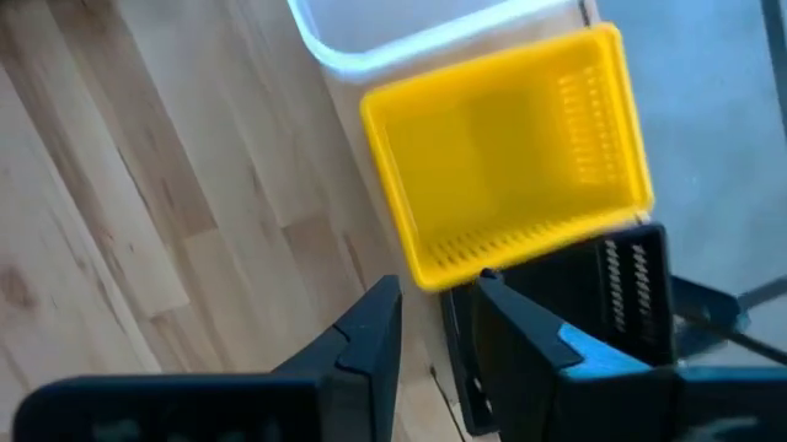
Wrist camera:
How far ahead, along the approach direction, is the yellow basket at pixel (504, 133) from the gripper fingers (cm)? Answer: 22.1
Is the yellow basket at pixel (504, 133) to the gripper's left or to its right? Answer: right
